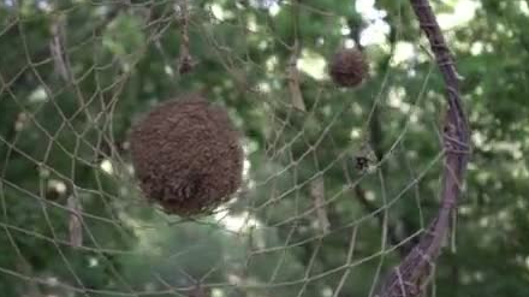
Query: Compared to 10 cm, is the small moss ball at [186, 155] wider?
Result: Yes.
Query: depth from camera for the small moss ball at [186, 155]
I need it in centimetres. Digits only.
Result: 215
